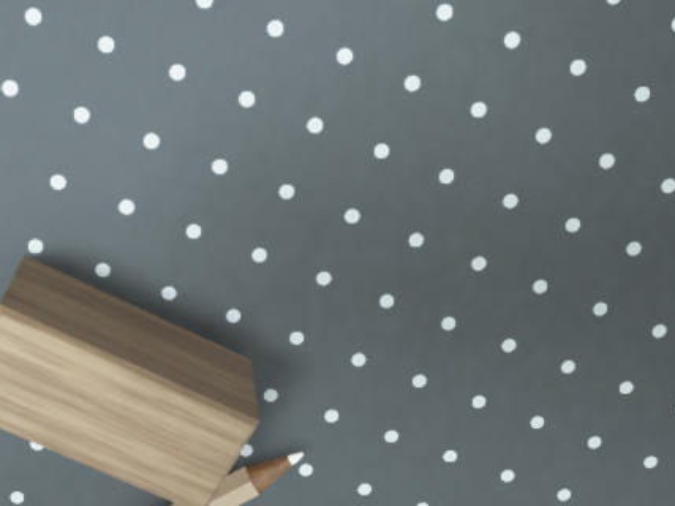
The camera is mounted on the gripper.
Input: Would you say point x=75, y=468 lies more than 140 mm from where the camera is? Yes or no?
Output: Yes.
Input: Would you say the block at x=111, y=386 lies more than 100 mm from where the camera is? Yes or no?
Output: Yes.
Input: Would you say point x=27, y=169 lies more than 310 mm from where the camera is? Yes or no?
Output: No.
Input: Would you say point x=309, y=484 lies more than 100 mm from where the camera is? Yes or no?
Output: Yes.
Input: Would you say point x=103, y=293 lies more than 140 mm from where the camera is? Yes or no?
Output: Yes.
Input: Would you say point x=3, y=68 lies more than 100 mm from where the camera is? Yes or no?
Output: Yes.
